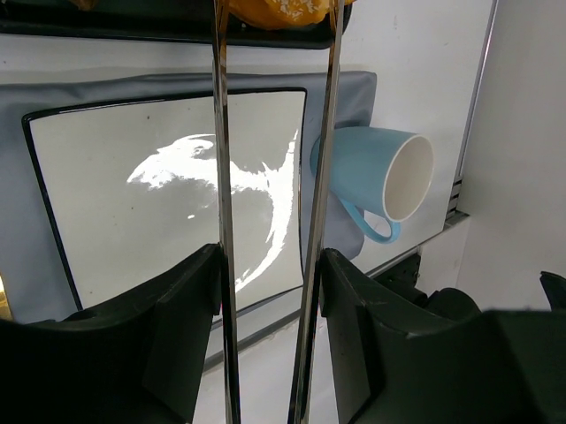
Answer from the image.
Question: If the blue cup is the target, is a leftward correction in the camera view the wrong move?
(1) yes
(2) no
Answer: 1

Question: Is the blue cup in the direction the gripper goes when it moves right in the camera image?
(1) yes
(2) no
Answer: 1

